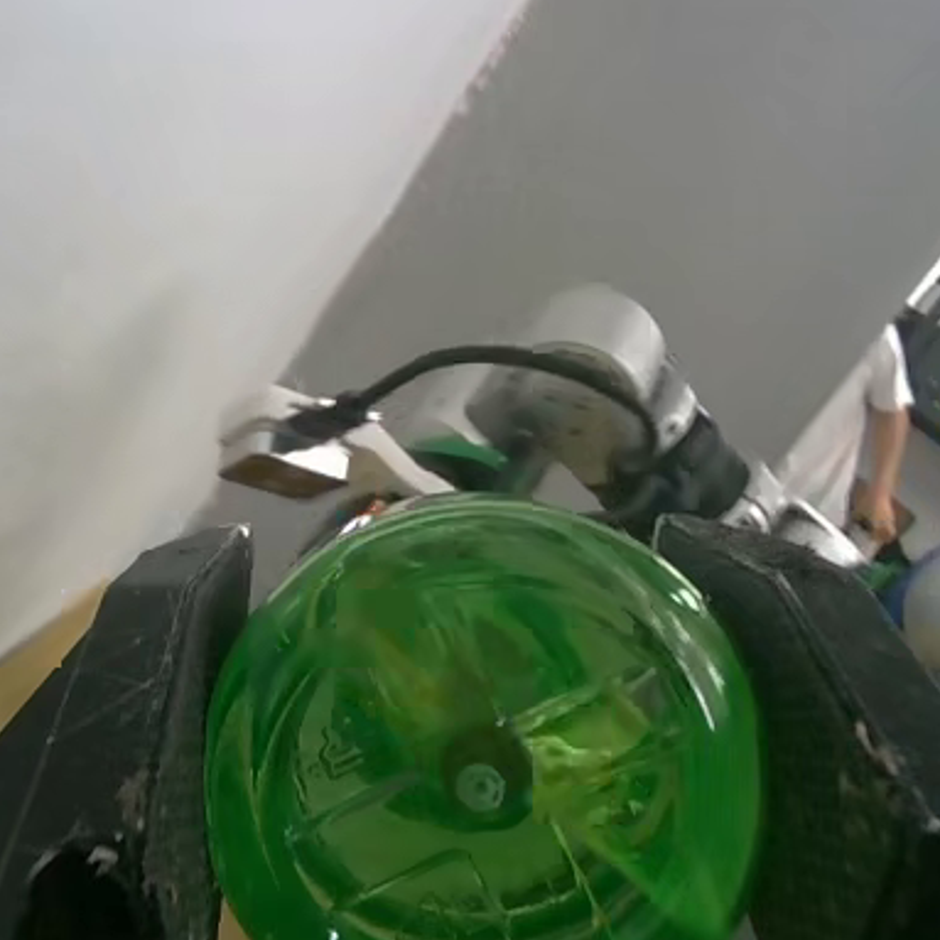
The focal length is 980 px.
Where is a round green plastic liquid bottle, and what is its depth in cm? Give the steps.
Position in the image: (487, 789)
Edges: (207, 776), (759, 776)
Size in the image = 759 - 207 = 552 px
Actual size ≈ 4.2 cm
Distance from the camera = focal length * actual size / size in the image = 980 * 4.2 / 552 = 7.5 cm
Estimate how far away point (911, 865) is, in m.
0.058
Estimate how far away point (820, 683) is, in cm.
6.7
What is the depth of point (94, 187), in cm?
26.1
